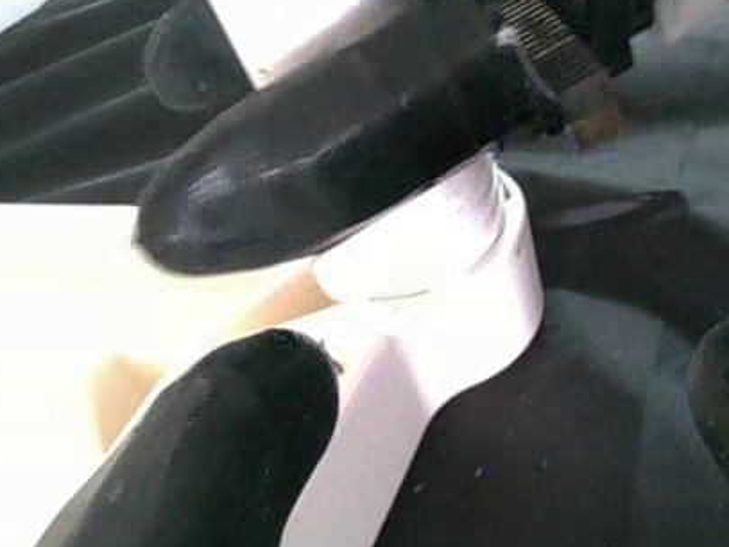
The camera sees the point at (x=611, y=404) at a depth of 18.1 centimeters.
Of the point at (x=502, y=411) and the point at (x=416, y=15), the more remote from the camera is the point at (x=502, y=411).
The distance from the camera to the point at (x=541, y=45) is 11.2 centimeters.
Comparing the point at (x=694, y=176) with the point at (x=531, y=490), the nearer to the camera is the point at (x=531, y=490).
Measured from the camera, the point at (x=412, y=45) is 11.0 centimeters away.
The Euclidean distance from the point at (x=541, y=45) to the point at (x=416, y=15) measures 2.0 centimeters.
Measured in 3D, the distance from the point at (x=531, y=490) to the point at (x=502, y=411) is 2.7 centimeters.
